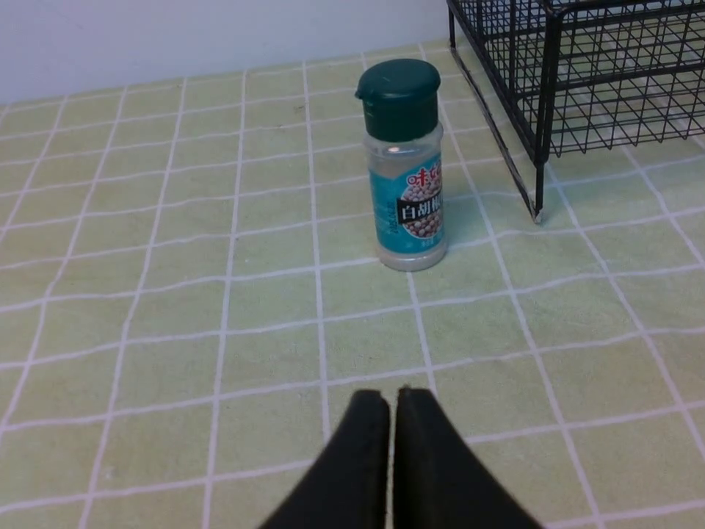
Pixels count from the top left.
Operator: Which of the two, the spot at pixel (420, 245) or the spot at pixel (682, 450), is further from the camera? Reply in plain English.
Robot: The spot at pixel (420, 245) is more distant.
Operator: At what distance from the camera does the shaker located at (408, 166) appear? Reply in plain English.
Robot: Its depth is about 11.9 inches.
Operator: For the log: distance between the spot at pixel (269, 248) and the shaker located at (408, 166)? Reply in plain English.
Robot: Best guess: 4.2 inches.
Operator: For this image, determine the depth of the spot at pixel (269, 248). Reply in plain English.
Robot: Around 14.7 inches.
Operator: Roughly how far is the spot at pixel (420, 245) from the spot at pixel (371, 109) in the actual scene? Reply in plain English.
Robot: That's roughly 3.1 inches.
